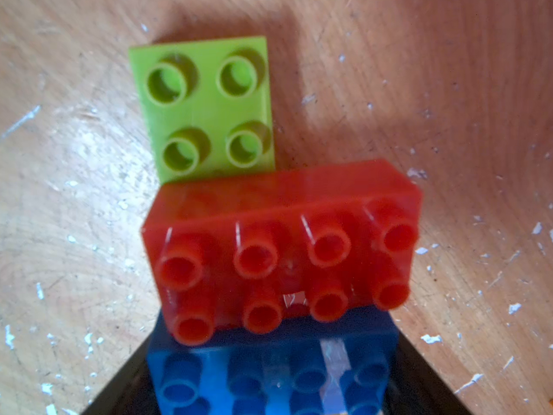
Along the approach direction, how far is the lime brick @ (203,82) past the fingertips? About 1.0 cm.
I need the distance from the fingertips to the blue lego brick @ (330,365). About 2.4 cm.
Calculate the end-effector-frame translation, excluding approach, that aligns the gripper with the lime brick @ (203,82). Left 1.9 cm and up 7.4 cm.
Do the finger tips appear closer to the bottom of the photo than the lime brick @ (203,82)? Yes.
